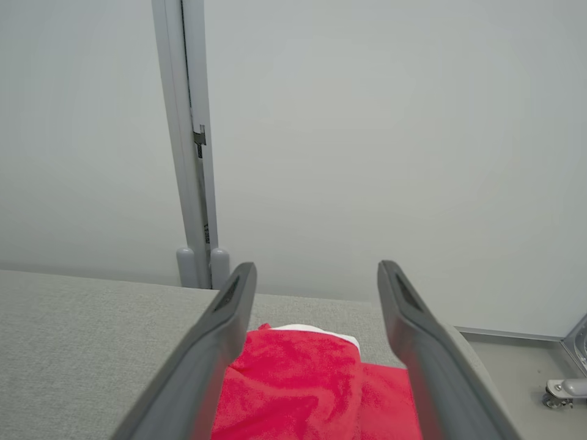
Ranking pixel (x=351, y=117) and pixel (x=549, y=228) by depth, the farther comes out as pixel (x=549, y=228).
Ranking pixel (x=581, y=87) and pixel (x=271, y=301) by depth, the farther comes out as pixel (x=581, y=87).
Ranking pixel (x=276, y=353) and pixel (x=147, y=49) by depth, the farther comes out as pixel (x=147, y=49).
The distance between the lens and pixel (x=87, y=180) is 59.0 cm.
distance from pixel (x=581, y=87) to pixel (x=147, y=49) is roughly 72.2 cm
